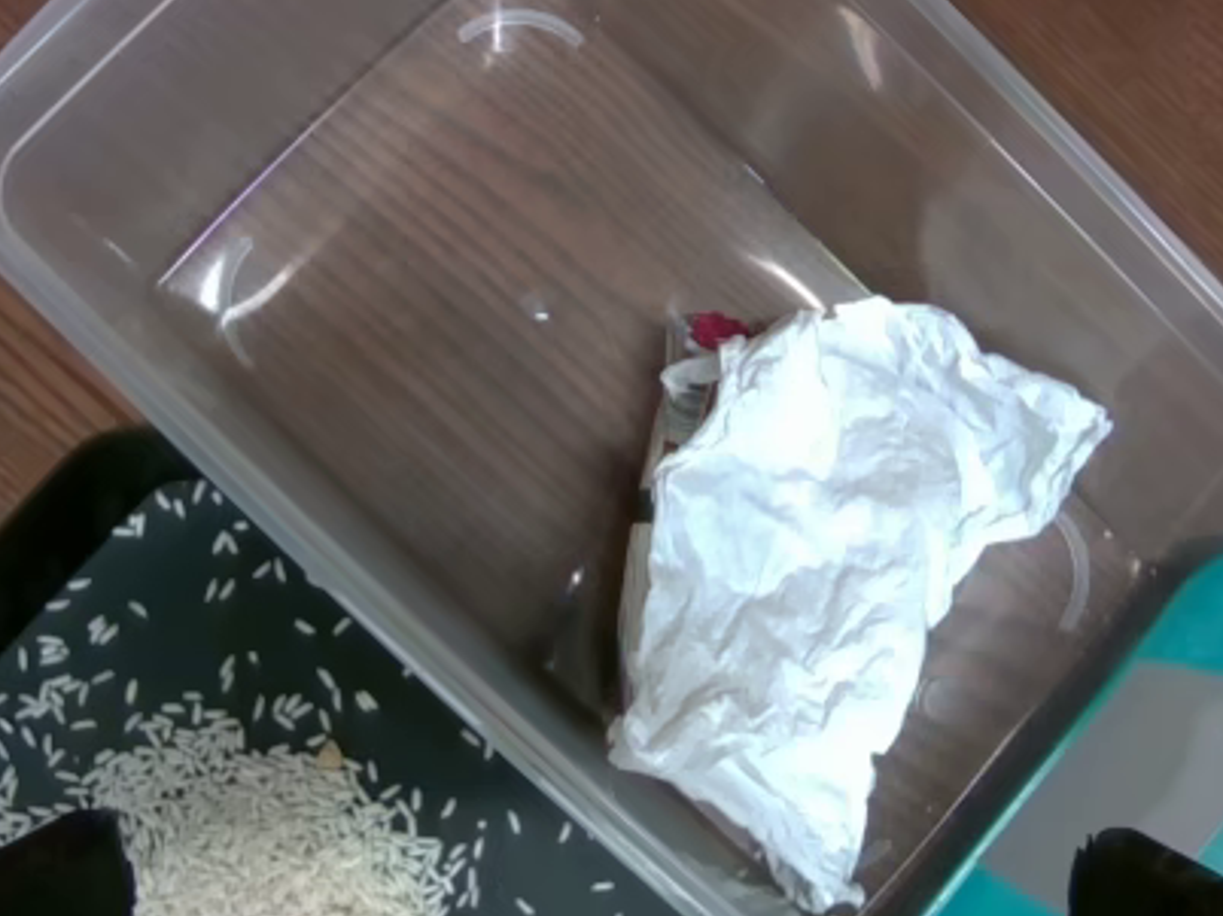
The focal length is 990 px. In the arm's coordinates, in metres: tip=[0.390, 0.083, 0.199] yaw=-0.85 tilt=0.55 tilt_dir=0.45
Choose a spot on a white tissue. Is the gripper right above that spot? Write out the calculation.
White tissue: at (883, 454)
Where the gripper would land: (512, 717)
Offset right in the image ≈ 0.106 m
Offset up in the image ≈ 0.064 m
Image right, in the arm's axes = (cos(yaw), sin(yaw)) = (cos(-0.85), sin(-0.85)) = (0.660, -0.751)
Image up, in the arm's axes = (-sin(yaw), cos(yaw)) = (0.751, 0.660)
Move = offset right × image right + offset up × image up = 0.106 × (0.660, -0.751) + 0.064 × (0.751, 0.660) = (0.118, -0.037) m
New position = tip + move = (0.390, 0.083) + (0.118, -0.037) = (0.508, 0.046) m
Length of the move = √(0.118² + (-0.037)²) = 0.124 m
Lined up (within 0.02 m)? 0.124 ≥ 0.02, so no
